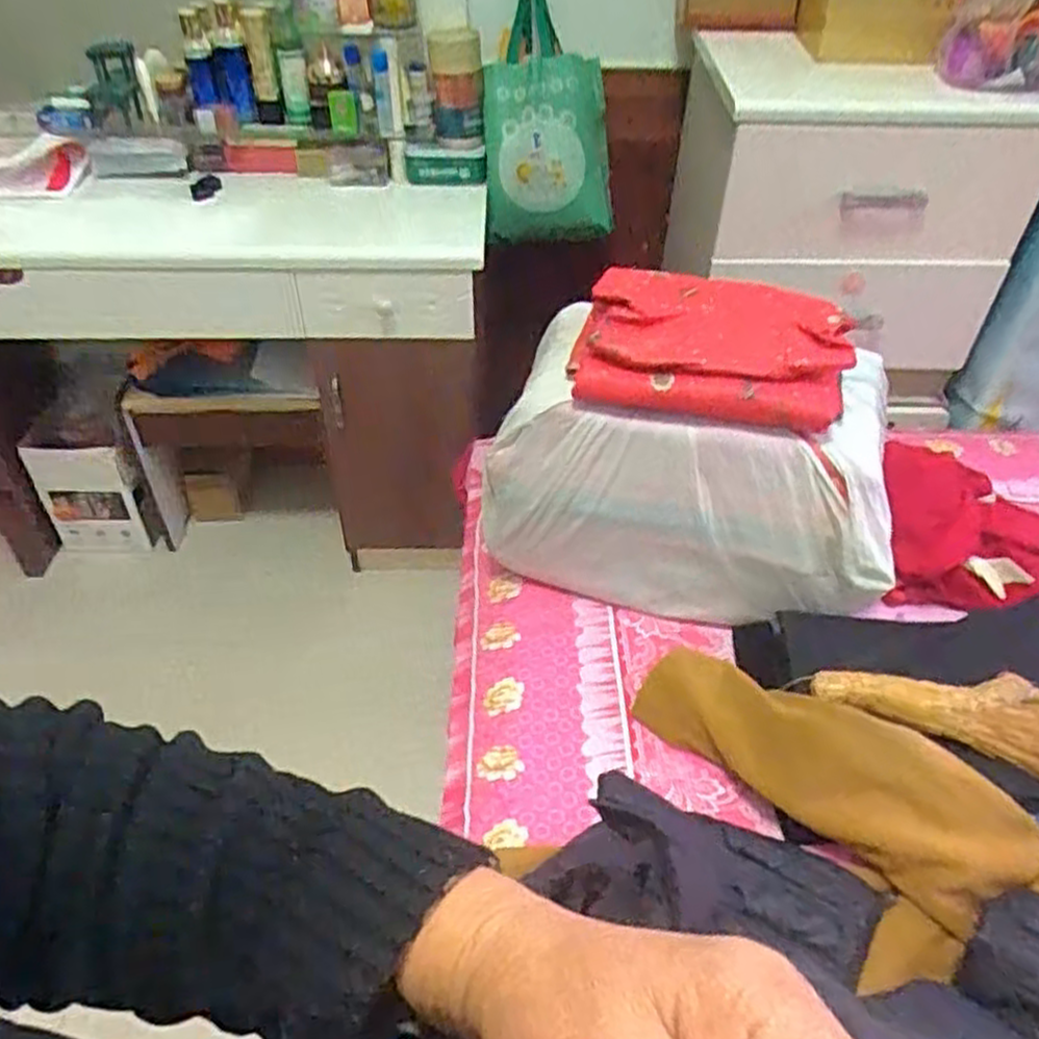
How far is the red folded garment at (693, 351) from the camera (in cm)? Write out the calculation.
Edges: (583, 327), (855, 366)
Real size ≈ 31.2 cm
Size in pixels = √((855 − 583)² + (366 − 327)²) = 275 px
Focal length ≈ 810 px
Depth = focal length × real size ÷ size in pixels = 810 × 31.2 ÷ 275 = 91.9 cm
